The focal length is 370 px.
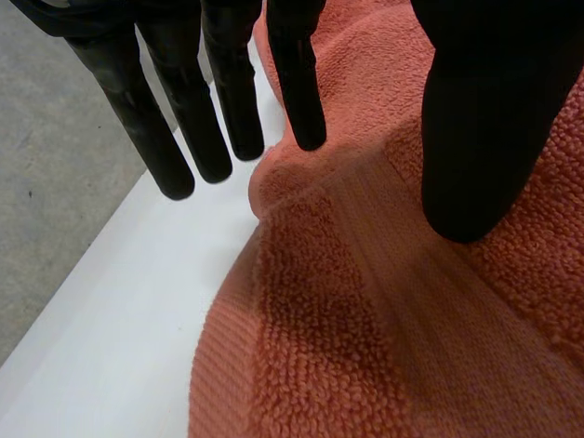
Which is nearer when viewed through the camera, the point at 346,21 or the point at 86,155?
the point at 346,21

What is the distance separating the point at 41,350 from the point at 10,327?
13.7 centimetres

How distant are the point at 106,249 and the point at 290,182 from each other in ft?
1.19

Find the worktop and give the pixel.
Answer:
[114, 313]

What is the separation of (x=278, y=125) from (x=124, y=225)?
0.27 metres

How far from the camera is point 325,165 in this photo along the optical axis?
17.3 cm

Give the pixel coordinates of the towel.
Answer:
(383,304)

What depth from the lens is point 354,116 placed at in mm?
184

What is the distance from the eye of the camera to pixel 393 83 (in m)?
0.17

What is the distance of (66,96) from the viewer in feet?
1.64

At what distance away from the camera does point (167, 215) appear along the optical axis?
36.5 centimetres

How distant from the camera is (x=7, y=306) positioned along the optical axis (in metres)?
0.48

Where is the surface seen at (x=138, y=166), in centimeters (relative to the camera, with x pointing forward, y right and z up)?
(56.5, -23.9, 8.1)

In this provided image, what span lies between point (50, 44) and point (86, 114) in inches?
3.81

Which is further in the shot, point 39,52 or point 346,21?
point 39,52

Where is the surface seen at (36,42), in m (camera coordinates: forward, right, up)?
(0.478, -0.336, 0.233)

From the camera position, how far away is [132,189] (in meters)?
0.56

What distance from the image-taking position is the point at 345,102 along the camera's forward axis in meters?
0.20
